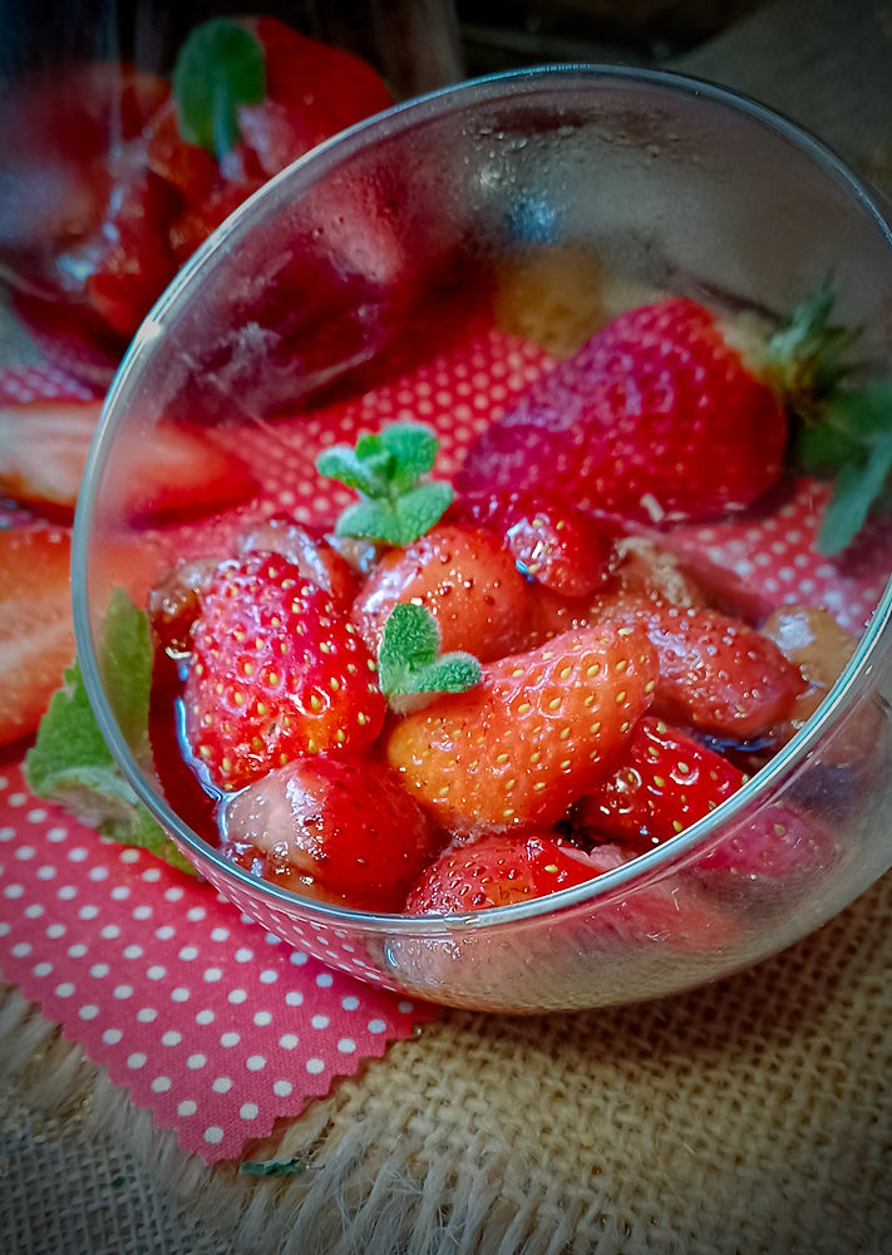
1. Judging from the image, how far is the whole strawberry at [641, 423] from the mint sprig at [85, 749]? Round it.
8 centimetres.
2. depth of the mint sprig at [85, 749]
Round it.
21 centimetres.
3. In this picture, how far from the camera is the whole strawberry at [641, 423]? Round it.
22 centimetres.
